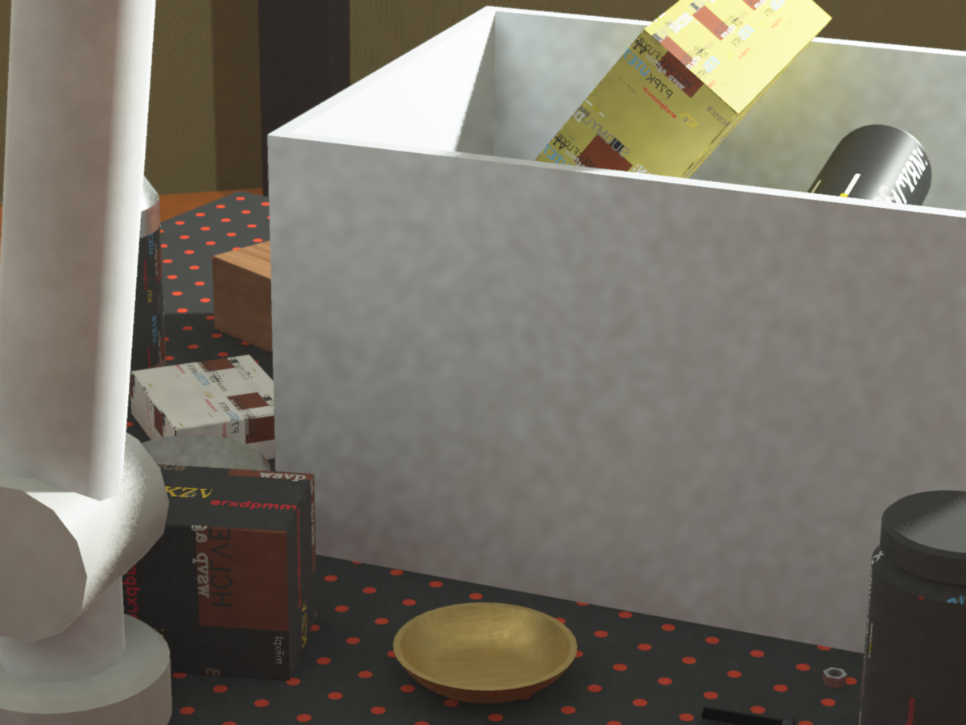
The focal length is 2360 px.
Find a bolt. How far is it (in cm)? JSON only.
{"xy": [743, 718], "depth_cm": 104.5}
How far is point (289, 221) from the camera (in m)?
1.147
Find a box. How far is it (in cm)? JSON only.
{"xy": [207, 401], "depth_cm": 132.5}
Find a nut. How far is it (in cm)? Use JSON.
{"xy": [834, 677], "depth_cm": 108.2}
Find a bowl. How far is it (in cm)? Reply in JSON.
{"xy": [485, 651], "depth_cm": 110.5}
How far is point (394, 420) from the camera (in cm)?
116.4
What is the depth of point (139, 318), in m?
1.389
